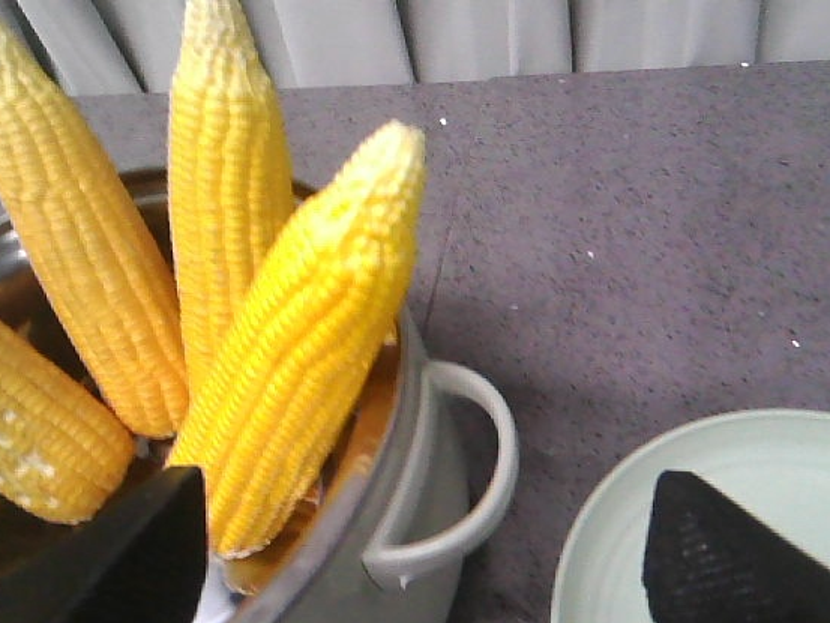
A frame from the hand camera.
**Robot self-check: advance 10 centimetres in gripper direction; still short of the corn cob near 98,263? Reply YES or NO.**
YES.

**Is the corn cob near 98,263 sitting left or right of the fingertips?**
Left.

**Determine if the end effector, advanced 8 centimetres along its pointing direction, would still be short of the white plate near 826,476. Reply YES or NO.**
YES.

**How far do I need to slide sideways to line up with the white plate near 826,476? Round it. Don't use digits.**
Seventeen centimetres to the right.

